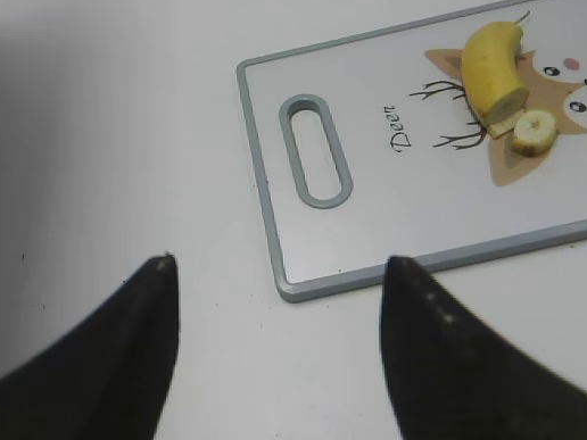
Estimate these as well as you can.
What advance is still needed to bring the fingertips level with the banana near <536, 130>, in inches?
That'd be 10.2 inches.
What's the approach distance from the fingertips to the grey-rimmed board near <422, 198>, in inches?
About 9.3 inches along the axis.
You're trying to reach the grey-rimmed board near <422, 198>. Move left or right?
Right, that's it.
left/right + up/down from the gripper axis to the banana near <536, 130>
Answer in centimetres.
It's 17.6 centimetres right and 4.7 centimetres down in the gripper's frame.
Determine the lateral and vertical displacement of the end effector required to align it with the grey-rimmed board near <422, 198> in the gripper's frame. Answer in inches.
It's 3.9 inches right and 3.4 inches down.
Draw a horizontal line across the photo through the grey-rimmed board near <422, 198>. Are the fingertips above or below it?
In the photo, the fingertips are below the grey-rimmed board near <422, 198>.
